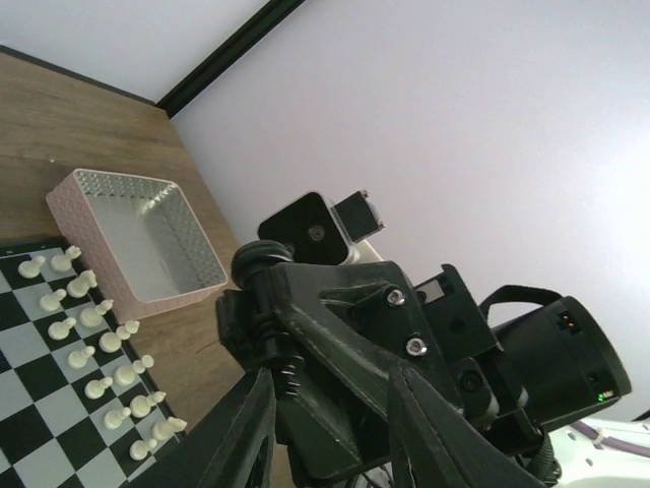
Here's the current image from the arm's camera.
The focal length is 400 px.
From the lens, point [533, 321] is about 21.8 cm away.
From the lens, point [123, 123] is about 63.8 cm away.
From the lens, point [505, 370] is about 15.0 cm away.
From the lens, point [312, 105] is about 74.7 cm away.
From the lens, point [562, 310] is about 21.4 cm away.
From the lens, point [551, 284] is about 64.3 cm away.
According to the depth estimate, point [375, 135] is 71.5 cm from the camera.
